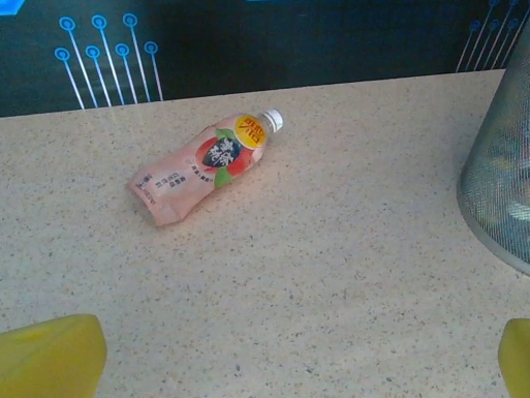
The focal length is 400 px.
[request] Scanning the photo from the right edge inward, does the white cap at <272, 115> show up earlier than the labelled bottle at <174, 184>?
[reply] Yes
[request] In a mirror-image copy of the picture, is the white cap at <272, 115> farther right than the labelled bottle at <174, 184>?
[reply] No
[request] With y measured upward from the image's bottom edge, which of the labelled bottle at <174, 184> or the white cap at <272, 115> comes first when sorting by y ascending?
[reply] The labelled bottle
